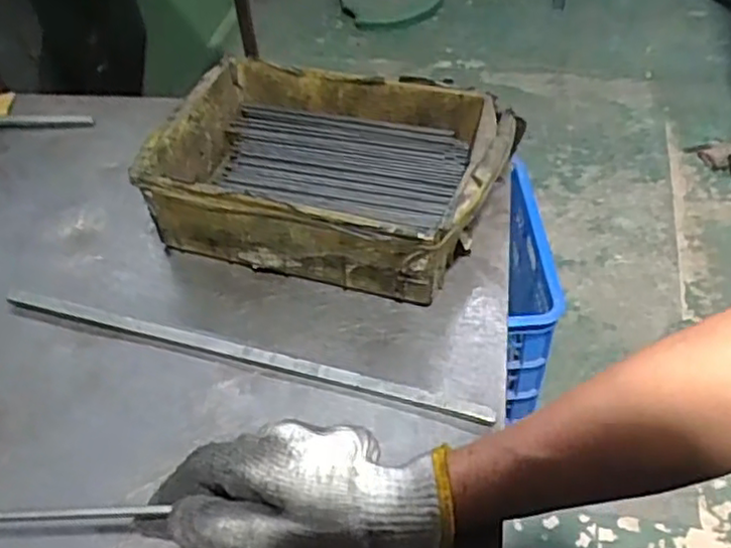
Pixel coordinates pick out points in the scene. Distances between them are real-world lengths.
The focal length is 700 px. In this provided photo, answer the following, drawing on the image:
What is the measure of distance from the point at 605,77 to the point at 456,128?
4.874ft

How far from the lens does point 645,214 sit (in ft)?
5.119

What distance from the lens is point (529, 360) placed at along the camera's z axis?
42.94 inches

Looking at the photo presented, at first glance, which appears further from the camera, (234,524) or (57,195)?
(57,195)

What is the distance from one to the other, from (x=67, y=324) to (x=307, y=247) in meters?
0.182

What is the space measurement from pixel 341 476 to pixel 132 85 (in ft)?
6.314

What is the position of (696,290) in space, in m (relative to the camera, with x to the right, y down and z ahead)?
(0.670, 0.034, 1.416)

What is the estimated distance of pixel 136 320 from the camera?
0.501 metres

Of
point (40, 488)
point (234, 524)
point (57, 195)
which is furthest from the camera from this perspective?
point (57, 195)

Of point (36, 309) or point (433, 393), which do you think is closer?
point (433, 393)

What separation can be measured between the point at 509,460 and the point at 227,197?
263mm

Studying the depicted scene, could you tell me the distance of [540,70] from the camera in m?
1.999

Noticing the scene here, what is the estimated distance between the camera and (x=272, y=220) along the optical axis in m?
0.487

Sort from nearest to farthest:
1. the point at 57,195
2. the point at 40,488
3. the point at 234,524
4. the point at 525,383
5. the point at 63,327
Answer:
the point at 234,524
the point at 40,488
the point at 63,327
the point at 57,195
the point at 525,383

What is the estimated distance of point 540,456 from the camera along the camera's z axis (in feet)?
1.168

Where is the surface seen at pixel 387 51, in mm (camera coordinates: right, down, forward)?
(78, -778, 2448)

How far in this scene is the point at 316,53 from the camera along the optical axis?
2.633 meters

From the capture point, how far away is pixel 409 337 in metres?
0.488

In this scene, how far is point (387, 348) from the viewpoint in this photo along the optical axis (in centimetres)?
48.4

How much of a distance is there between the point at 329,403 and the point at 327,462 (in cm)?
10.7

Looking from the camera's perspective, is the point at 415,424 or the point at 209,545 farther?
the point at 415,424

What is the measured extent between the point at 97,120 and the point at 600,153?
4.320ft

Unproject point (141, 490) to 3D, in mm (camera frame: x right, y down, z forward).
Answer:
(-133, 129, 416)
